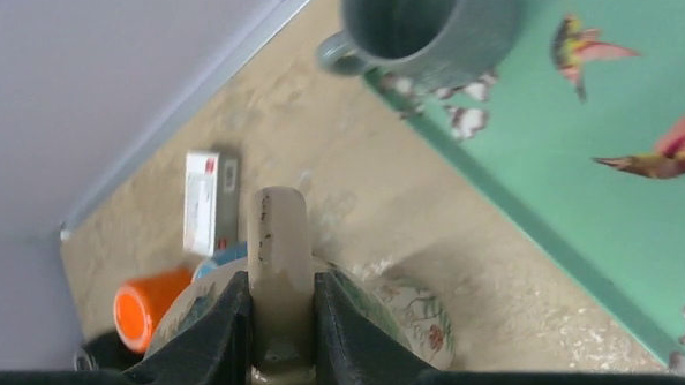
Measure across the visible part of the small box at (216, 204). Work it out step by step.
Physical size ~ 6.1 cm
Edge pixels: (185, 204), (238, 204)
Size in the image = 238 - 185 = 53 px
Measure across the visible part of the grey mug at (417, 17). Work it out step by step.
Physical size ~ 12.0 cm
Edge pixels: (341, 17), (519, 17)
Size in the image = 519 - 341 = 178 px
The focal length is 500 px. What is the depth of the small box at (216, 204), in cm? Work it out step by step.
Distance from the camera = focal length * physical size / size in the image = 500 * 6.1 / 53 = 57.5 cm
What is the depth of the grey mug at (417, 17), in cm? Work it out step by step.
Distance from the camera = focal length * physical size / size in the image = 500 * 12.0 / 178 = 33.7 cm
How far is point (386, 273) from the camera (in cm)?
44.5
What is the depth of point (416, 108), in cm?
40.4
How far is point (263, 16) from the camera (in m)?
0.510
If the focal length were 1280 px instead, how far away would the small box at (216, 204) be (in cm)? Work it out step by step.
Distance from the camera = focal length * physical size / size in the image = 1280 * 6.1 / 53 = 147.3 cm
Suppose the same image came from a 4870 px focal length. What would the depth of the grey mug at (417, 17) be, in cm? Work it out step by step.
Distance from the camera = focal length * physical size / size in the image = 4870 * 12.0 / 178 = 328.3 cm
